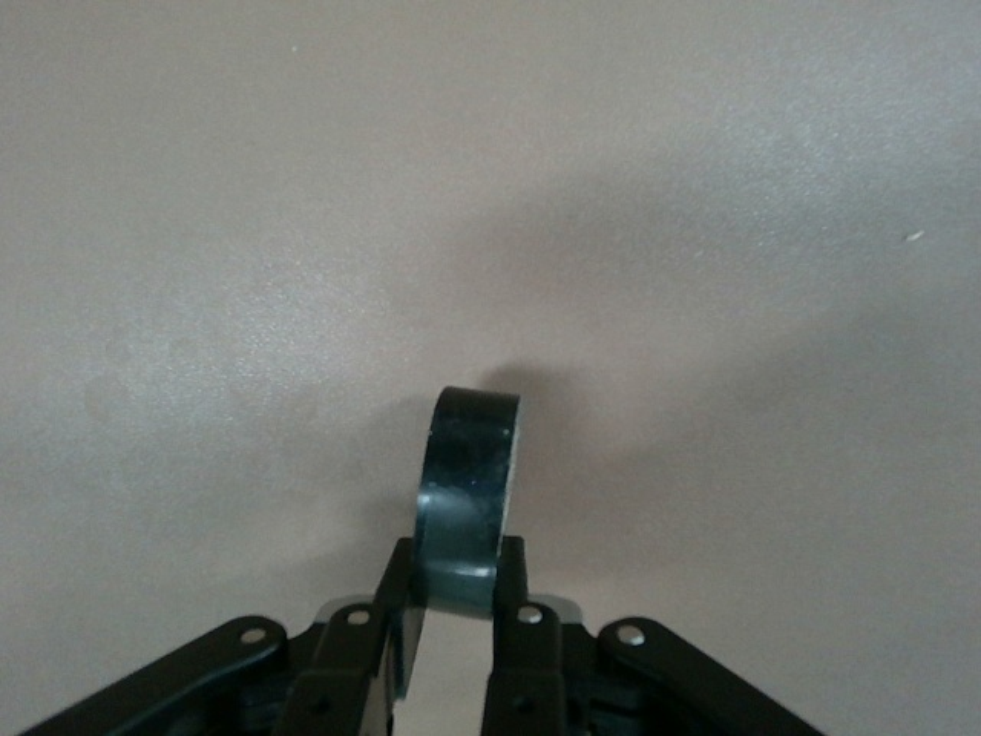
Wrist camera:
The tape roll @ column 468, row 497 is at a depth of 13 cm.
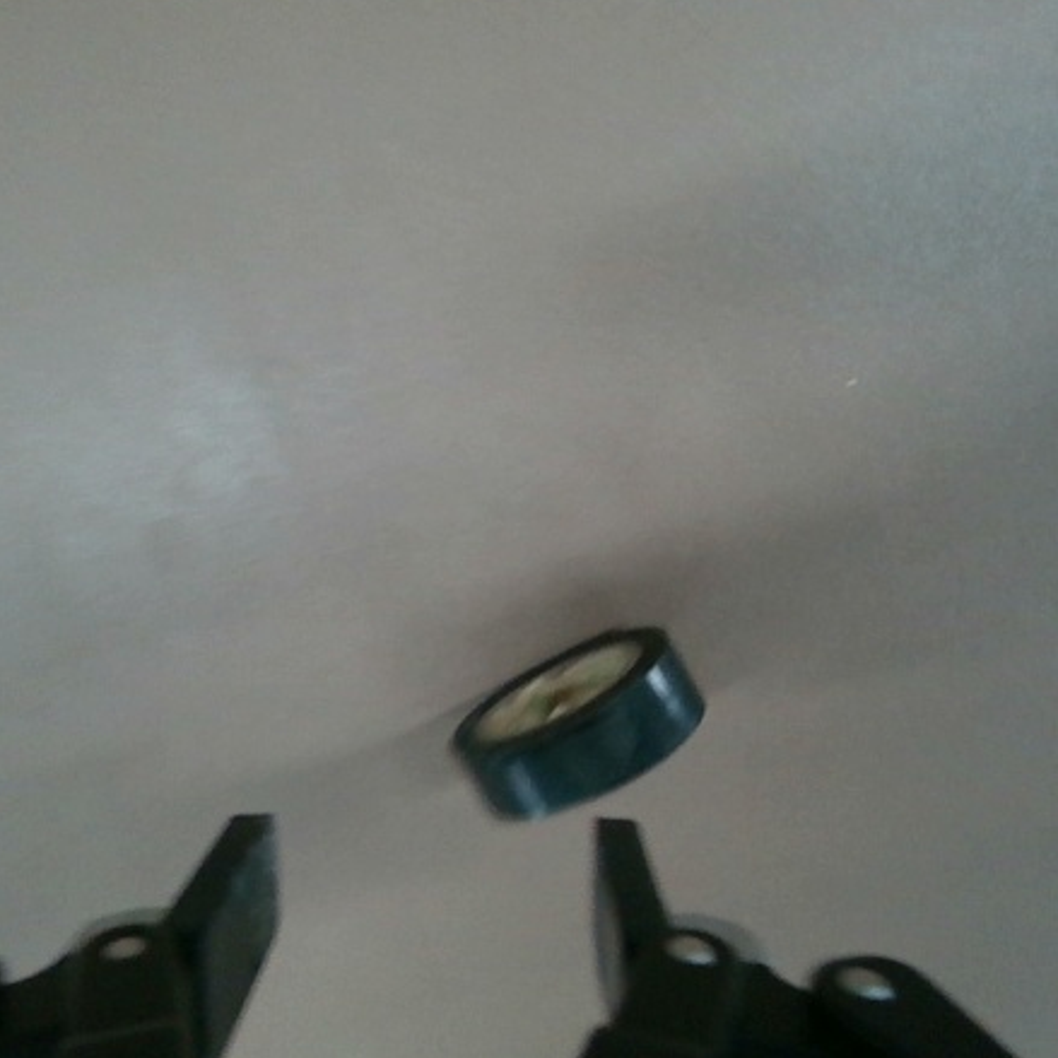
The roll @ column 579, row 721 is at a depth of 19 cm.
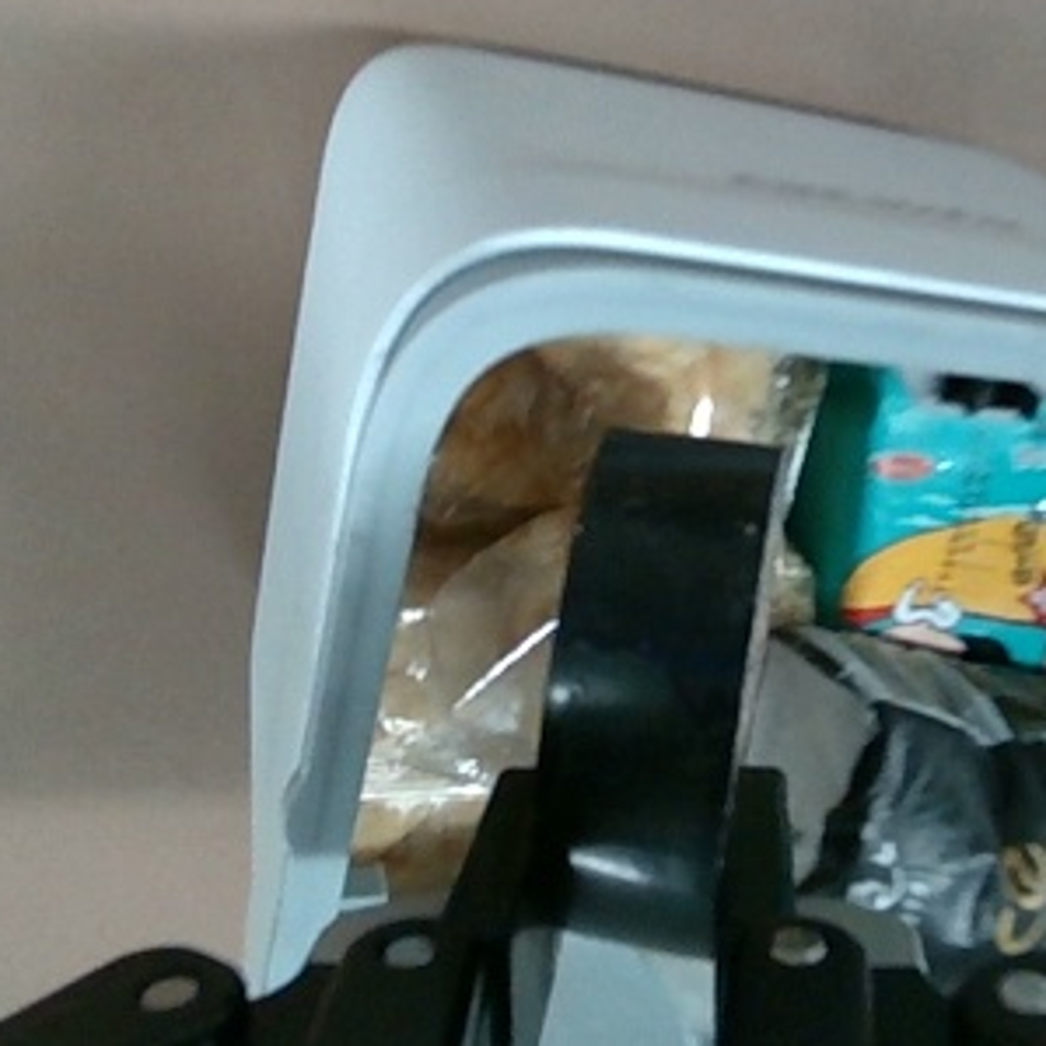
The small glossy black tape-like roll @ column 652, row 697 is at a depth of 13 cm.
